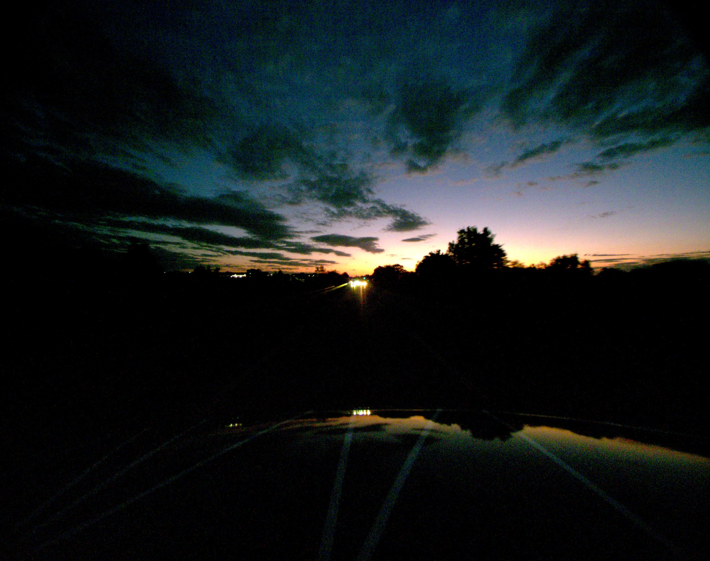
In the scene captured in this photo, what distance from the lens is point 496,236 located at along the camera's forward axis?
4135 centimetres

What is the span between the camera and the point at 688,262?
25.6 m

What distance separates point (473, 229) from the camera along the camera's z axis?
4389 centimetres

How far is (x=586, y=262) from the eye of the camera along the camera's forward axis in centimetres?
7659

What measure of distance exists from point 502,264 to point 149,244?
61.6 m

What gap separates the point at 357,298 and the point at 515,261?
24.6 m

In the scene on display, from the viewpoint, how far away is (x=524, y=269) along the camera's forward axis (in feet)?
108

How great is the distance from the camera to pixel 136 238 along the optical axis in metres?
45.9

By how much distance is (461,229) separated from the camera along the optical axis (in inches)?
1781

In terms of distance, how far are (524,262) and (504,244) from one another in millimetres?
11401

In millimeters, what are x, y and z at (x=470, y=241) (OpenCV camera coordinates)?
(20876, -7665, 45559)

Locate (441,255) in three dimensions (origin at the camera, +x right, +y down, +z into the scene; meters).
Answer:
(21.35, -7.05, 62.46)

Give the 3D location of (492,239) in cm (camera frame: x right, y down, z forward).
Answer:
(2192, -710, 4015)

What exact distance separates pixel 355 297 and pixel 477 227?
31767mm

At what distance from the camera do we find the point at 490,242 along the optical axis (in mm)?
40511

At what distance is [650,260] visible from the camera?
3614cm

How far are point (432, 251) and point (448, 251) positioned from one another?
16633 mm
